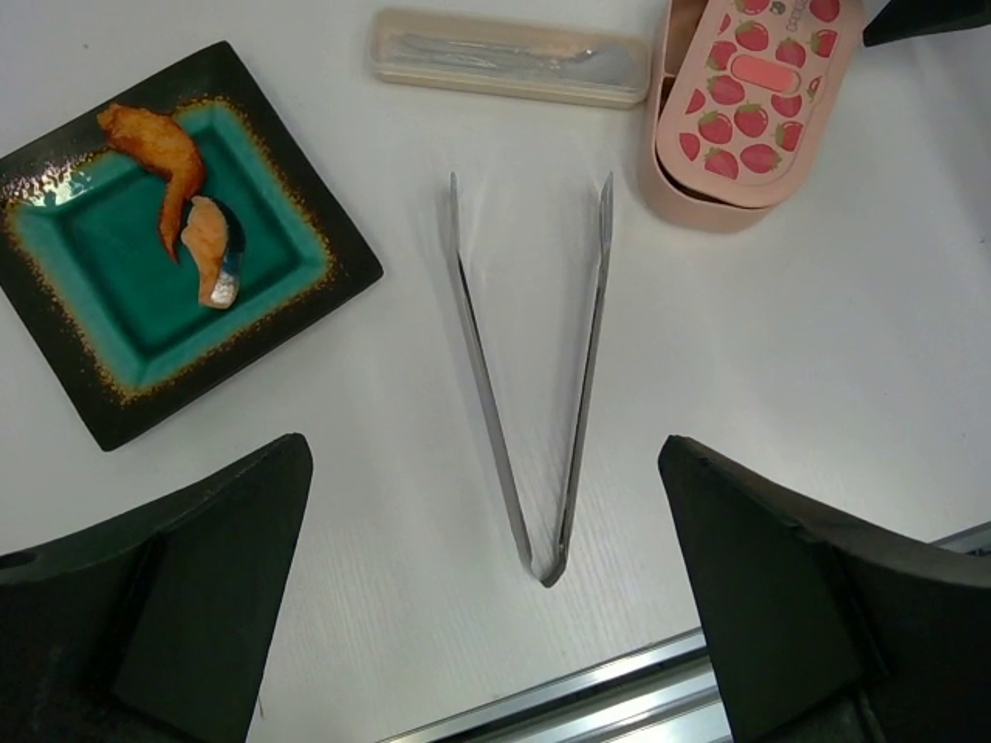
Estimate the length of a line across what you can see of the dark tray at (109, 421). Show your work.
Physical size ≈ 20.6 cm
Opposite edges: (25, 325), (300, 149)
Apparent size = √((300 − 25)² + (325 − 149)²) = 326 px
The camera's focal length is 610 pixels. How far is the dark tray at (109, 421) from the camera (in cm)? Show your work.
Distance = focal length × physical size / apparent size = 610 × 20.6 / 326 = 38.5 cm
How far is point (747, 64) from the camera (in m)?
0.402
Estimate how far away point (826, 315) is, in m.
0.428
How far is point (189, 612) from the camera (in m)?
0.092
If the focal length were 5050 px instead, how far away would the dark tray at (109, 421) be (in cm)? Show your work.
Distance = focal length × physical size / apparent size = 5050 × 20.6 / 326 = 319.1 cm
